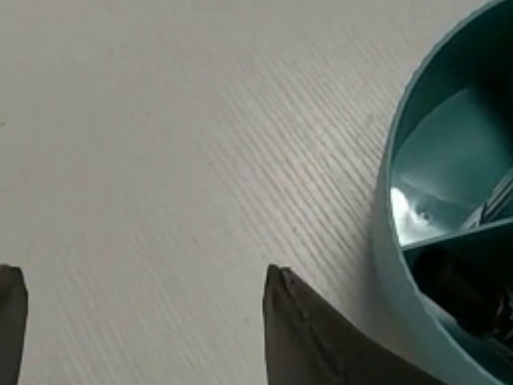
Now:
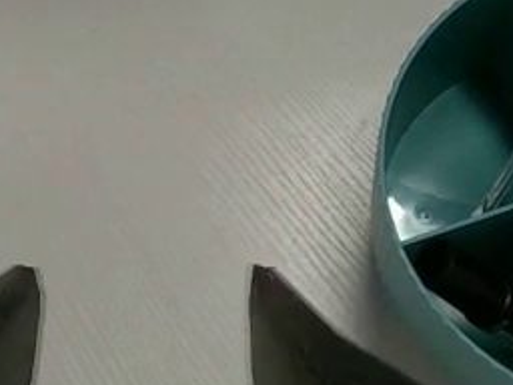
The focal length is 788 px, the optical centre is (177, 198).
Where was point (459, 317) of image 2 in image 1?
[451, 322]
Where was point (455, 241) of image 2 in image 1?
[453, 250]
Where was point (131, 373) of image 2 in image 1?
[125, 348]
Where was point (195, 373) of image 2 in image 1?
[188, 353]
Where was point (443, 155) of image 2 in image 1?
[447, 157]
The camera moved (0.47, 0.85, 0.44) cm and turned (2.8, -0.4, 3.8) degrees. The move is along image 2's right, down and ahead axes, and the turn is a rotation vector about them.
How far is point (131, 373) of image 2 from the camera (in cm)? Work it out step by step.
Same point in image 1: (125, 348)
Lens distortion: small
Without the rotation = (125, 348) rotated by (-2.8, 0.4, -3.8) degrees = (141, 391)
Shift in y = 391 − 373 = 18 px
Pixels from centre = 391 − 198 = 193 px
Depth = (focal length × move down − pixels from centre × move ahead) ÷ shift = (788 × 0.85 − 193 × 0.44) ÷ 18 = (669.8 − 84.92) ÷ 18 = 584.88 ÷ 18 = 32.5 cm
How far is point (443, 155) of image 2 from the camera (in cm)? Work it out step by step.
Same point in image 1: (447, 157)
Lens distortion: small
Without the rotation = (447, 157) rotated by (-2.8, 0.4, -3.8) degrees = (451, 177)
Shift in y = 177 − 155 = 22 px
Pixels from centre = 177 − 198 = -21 px
Depth = (focal length × move down − pixels from centre × move ahead) ÷ shift = (788 × 0.85 − (-21) × 0.44) ÷ 22 = (669.8 − (-9.24)) ÷ 22 = 679.04 ÷ 22 = 30.9 cm
